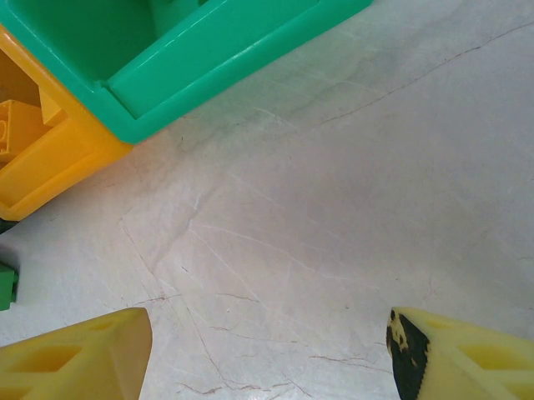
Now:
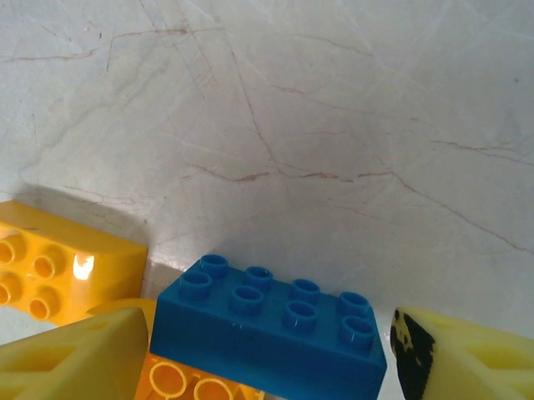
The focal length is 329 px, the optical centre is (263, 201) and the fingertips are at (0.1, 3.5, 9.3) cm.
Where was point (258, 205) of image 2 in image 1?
out of view
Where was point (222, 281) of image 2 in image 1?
out of view
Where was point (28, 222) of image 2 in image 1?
out of view
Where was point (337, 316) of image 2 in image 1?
out of view
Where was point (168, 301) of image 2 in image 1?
out of view
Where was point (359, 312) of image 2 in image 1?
out of view
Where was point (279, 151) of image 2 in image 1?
[224, 370]
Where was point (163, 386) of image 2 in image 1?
out of view
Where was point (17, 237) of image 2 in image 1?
out of view
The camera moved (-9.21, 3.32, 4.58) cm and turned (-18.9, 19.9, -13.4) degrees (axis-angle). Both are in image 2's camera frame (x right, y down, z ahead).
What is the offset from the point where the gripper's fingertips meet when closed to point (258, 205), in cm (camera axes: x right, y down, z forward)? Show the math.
Same point in image 1: out of view, so can't triangulate
Depth ~ 11.4 cm
Right of the camera = (x - centre x) * depth / focal length = (258 - 263) * 11.4 / 329 = -0.2 cm
Down from the camera = (y - centre y) * depth / focal length = (205 - 201) * 11.4 / 329 = 0.1 cm
From the fingertips = (right, down, depth) - fingertips = (-0.2, 0.1, 11.4) - (0.1, 3.5, 9.3) = (-0.3, -3.4, 2.1) cm
Would the fingertips close on that exact spot? no
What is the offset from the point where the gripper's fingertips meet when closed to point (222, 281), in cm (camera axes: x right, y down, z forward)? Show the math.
Same point in image 1: out of view, so can't triangulate
Depth ~ 10.4 cm
Right of the camera = (x - centre x) * depth / focal length = (222 - 263) * 10.4 / 329 = -1.3 cm
Down from the camera = (y - centre y) * depth / focal length = (281 - 201) * 10.4 / 329 = 2.5 cm
From the fingertips = (right, down, depth) - fingertips = (-1.3, 2.5, 10.4) - (0.1, 3.5, 9.3) = (-1.4, -1.0, 1.1) cm
Would the fingertips close on that exact spot? maybe
